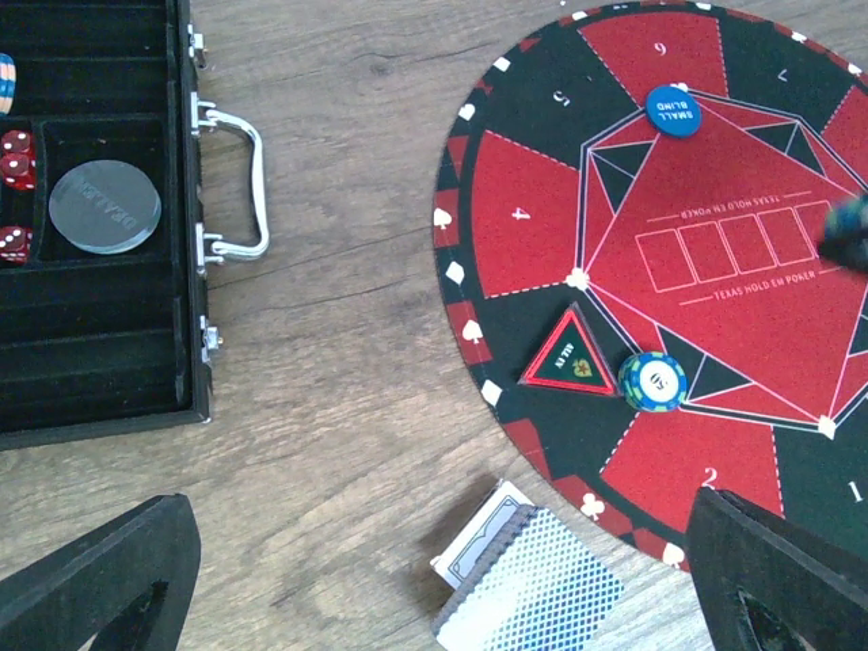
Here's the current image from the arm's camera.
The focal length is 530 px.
Q1. Would pulling the blue button disc to the left bring it closer to the centre of the photo?
A1. yes

Q2. If the robot was trying to centre the blue button disc, did its aim overshoot to the right?
A2. no

